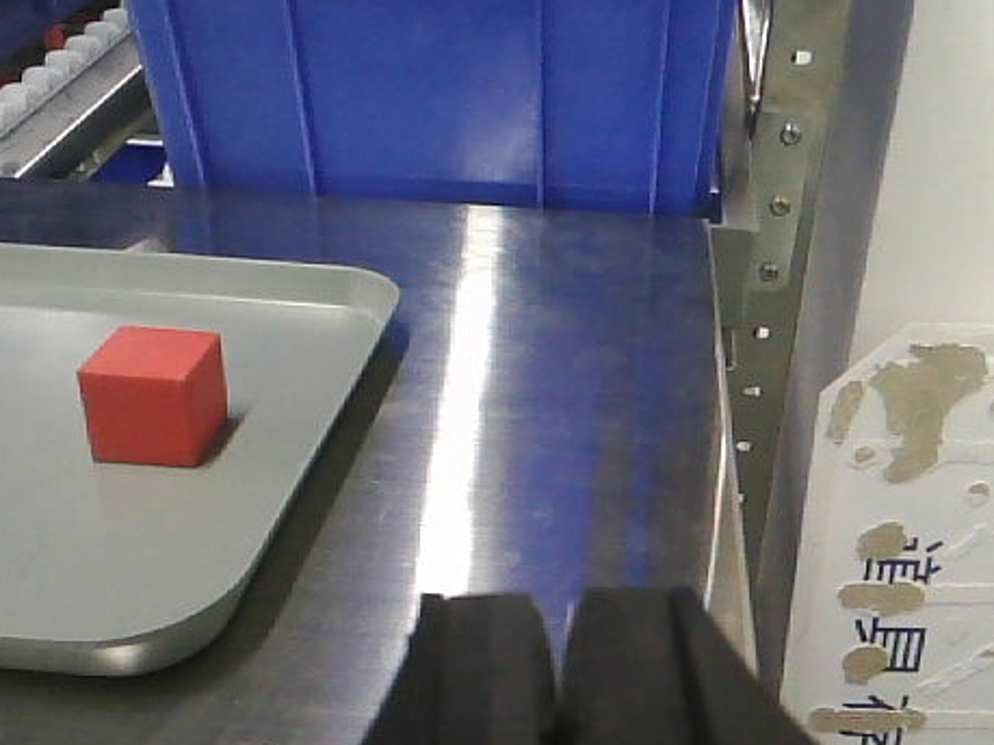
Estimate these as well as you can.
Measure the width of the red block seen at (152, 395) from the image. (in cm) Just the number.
4.7
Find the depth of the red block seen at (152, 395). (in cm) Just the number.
35.3
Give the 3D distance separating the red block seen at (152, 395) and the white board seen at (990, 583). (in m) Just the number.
0.830
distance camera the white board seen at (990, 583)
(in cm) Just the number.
97.1
